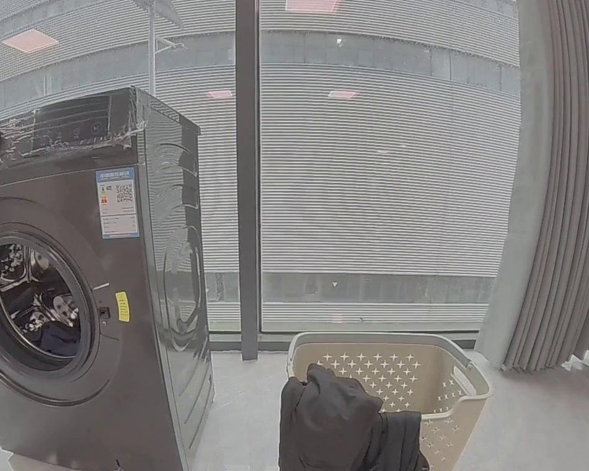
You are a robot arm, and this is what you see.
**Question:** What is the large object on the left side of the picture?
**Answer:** A front-loading washing machine

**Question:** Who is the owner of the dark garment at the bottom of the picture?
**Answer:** The photo cannot show who owns it.

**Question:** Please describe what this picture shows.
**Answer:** The picture shows a dark front-loading washing machine with its door open beside a laundry basket with dark fabric draped over it, in front of large windows with a grey curtain on the right.

**Question:** Which is closer to where the photo was taken from, pixel 237,137 or pixel 416,214? Format: JSON
**Answer:** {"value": "pixel 237,137"}

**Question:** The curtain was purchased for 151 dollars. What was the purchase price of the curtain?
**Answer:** 151 dollars

**Question:** Tell me whether pixel 303,396 is closer to the camera than pixel 548,362. Format: JSON
**Answer:** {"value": true}

**Question:** What's the depth to pixel 485,186 (cm)? Format: JSON
**Answer:** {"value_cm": 125.3}

**Question:** What distance is the basket at 452,379 from the camera at (cm)? Format: JSON
**Answer:** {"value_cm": 63.4}

